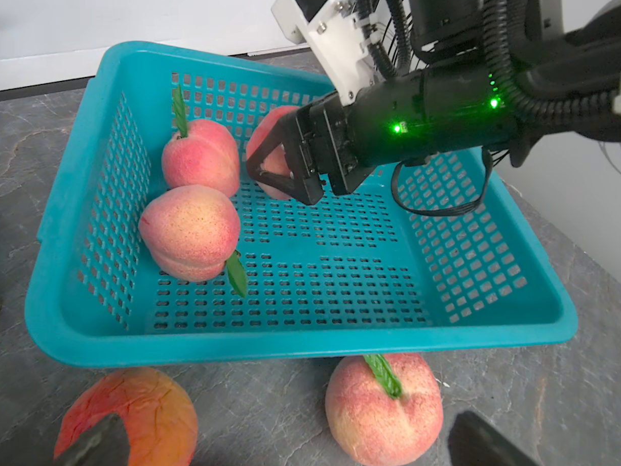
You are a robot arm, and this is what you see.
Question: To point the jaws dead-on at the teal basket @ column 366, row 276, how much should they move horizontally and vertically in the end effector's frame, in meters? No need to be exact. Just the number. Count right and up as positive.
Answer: (0.08, -0.11)

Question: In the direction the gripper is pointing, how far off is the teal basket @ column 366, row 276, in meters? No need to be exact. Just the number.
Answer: 0.23

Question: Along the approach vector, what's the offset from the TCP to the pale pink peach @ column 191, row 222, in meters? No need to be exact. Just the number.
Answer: 0.16

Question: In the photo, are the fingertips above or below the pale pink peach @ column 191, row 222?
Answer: Below.

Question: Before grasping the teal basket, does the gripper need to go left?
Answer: Nope.

